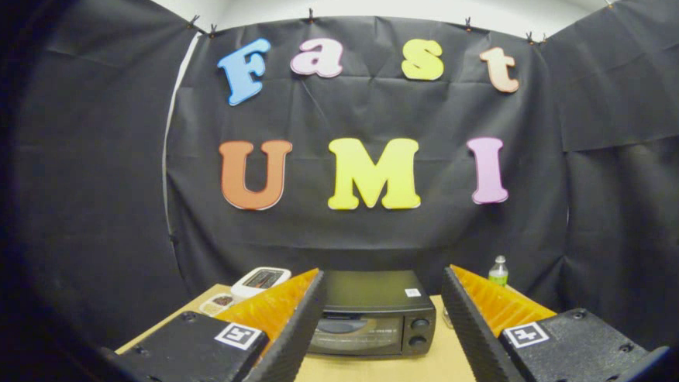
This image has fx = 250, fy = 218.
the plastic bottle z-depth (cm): 56.4
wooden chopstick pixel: not in frame
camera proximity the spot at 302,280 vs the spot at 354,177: spot at 302,280
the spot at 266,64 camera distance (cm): 102.6
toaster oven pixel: 372,316
